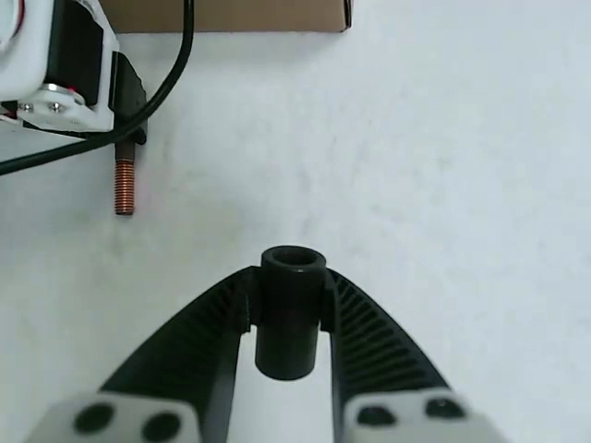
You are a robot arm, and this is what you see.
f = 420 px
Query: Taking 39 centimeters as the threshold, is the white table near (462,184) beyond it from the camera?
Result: nope
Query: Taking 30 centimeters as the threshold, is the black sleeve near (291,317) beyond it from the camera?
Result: nope
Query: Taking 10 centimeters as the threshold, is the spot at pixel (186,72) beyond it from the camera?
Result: yep
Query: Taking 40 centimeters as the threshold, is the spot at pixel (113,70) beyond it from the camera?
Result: nope
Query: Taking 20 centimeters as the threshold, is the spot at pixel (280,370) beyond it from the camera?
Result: nope
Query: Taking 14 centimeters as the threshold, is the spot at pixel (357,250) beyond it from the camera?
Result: yep
